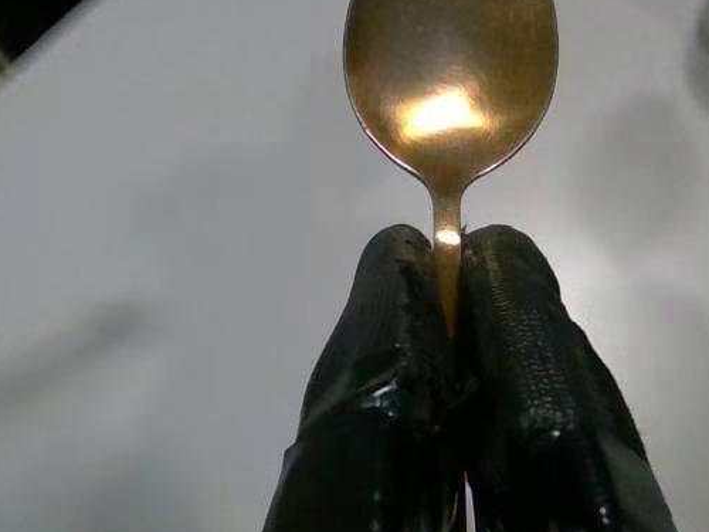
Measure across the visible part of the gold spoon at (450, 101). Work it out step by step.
Actual span ~ 4.1 cm
Edges: (347, 58), (529, 134)
Apparent span = sqrt((529 - 347)**2 + (134 - 58)**2) = 197 px
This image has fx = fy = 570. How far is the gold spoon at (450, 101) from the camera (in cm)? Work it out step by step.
Distance from the camera = focal length * actual span / apparent span = 570 * 4.1 / 197 = 11.9 cm
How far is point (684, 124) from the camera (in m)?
0.204
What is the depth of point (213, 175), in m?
0.212
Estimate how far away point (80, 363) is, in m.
0.172
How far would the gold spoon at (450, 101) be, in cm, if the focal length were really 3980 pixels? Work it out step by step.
Distance from the camera = focal length * actual span / apparent span = 3980 * 4.1 / 197 = 82.8 cm
